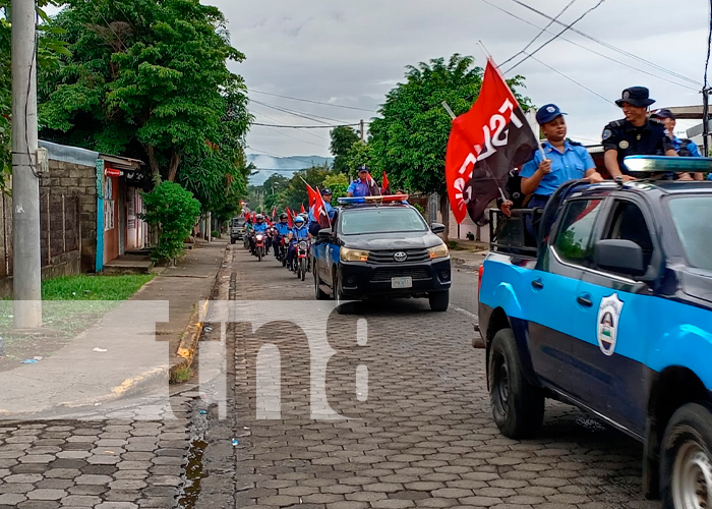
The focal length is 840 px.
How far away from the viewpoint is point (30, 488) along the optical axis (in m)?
4.98

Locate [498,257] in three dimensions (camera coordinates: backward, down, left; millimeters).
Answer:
(-6477, 20, -1107)

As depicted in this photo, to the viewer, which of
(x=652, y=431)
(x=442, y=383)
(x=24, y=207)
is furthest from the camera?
(x=24, y=207)

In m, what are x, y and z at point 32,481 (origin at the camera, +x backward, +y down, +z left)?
(-5.11, 1.38, 1.98)

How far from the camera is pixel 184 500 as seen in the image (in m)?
4.91

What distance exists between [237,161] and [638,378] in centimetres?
3087

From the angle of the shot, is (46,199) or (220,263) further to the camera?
(220,263)

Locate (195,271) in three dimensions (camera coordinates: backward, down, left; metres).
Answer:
(-23.44, 0.47, 4.49)

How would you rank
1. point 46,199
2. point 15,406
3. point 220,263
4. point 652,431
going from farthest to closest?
point 220,263
point 46,199
point 15,406
point 652,431

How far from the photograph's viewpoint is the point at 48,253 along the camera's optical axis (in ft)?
54.0

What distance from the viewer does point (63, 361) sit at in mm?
8508

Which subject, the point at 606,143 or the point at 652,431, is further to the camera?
the point at 606,143

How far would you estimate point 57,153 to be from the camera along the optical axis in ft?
58.5

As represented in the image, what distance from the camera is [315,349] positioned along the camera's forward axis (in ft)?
33.3

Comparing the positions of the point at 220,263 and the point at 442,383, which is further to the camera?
the point at 220,263

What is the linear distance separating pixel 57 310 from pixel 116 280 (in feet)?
19.0

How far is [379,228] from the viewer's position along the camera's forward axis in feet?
45.7

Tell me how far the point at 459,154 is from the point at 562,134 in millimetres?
960

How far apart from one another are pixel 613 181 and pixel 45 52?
7.98m

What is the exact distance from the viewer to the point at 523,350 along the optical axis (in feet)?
19.0

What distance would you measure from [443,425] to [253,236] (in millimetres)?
29442

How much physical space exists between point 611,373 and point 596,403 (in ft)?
1.17

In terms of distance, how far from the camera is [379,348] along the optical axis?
10.1 m
